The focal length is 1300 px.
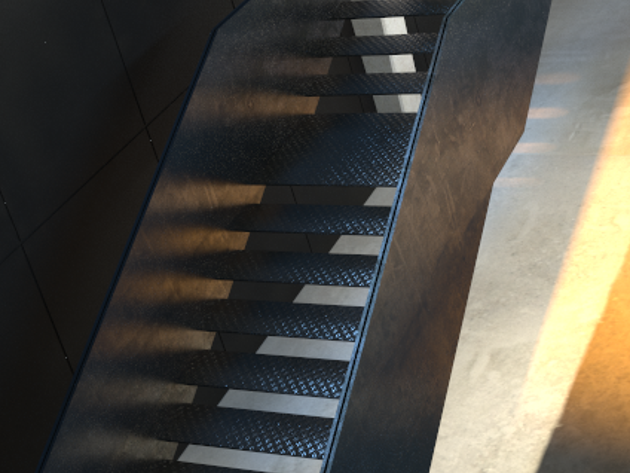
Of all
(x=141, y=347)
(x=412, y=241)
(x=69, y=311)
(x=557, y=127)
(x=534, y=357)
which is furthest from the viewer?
(x=557, y=127)

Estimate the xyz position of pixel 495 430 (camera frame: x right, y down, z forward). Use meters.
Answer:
(1.25, 1.30, 9.42)

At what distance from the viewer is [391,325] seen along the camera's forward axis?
7.36 meters

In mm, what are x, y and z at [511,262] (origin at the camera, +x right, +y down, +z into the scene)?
(1617, 216, 10965)

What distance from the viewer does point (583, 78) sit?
13.2 meters

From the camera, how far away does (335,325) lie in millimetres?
8428

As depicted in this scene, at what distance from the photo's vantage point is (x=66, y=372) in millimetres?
9097

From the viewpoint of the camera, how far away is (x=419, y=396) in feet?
25.2

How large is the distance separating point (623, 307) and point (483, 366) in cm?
115

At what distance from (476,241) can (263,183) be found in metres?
1.66

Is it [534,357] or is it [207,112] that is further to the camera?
[534,357]

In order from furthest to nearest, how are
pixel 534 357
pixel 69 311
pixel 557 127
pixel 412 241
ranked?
pixel 557 127, pixel 534 357, pixel 69 311, pixel 412 241

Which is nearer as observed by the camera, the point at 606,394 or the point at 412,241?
the point at 412,241

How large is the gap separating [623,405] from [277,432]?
8.20 feet

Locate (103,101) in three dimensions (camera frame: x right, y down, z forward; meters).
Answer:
(-1.46, -0.92, 9.20)

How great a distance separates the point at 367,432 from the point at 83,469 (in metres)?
1.77

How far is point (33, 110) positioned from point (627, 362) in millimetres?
4470

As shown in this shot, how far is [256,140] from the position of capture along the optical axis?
9248 mm

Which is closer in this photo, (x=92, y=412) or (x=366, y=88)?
(x=92, y=412)

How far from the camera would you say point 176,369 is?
8.63 metres

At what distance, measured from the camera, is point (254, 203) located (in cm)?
928

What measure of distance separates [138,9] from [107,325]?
8.25 feet

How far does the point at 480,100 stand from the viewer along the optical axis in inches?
326
